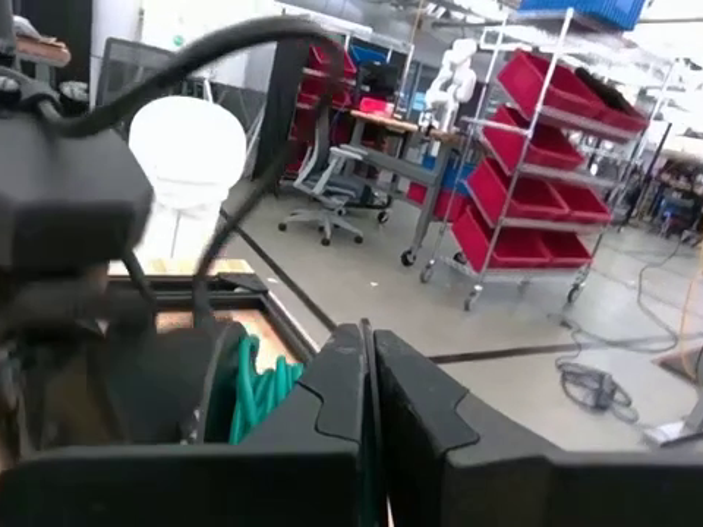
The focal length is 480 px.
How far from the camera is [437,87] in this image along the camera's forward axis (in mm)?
3298

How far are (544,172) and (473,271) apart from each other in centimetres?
73.7

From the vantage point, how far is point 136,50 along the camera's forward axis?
127.90 inches

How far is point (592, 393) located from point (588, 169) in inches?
66.00

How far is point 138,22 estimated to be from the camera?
351.8 centimetres

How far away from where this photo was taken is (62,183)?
155mm

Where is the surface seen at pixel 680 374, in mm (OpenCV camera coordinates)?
(1919, 648, 2865)

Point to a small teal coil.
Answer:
(258,384)

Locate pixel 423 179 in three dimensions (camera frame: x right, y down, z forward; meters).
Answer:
(0.524, -0.617, 3.515)

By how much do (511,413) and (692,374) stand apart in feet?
5.13

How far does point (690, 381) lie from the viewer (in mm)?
2784

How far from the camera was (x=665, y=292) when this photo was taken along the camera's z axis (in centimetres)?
437.3

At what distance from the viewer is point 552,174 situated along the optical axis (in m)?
3.01

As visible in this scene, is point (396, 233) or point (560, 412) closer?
point (560, 412)

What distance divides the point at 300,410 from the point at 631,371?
3.18m

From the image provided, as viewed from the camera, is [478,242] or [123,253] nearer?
[123,253]

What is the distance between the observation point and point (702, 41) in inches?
181.39

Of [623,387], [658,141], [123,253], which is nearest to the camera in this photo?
[123,253]
